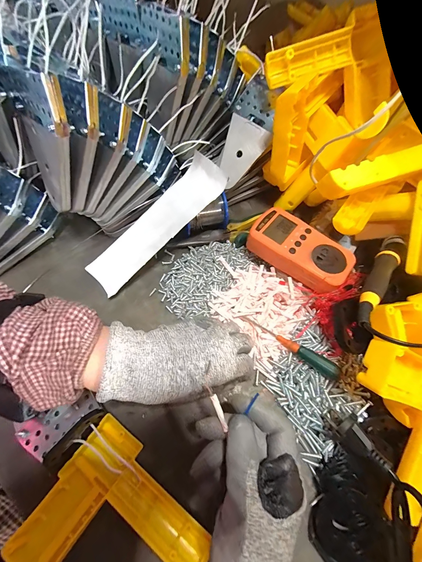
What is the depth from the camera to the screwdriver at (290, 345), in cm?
28.6
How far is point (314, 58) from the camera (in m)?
0.267
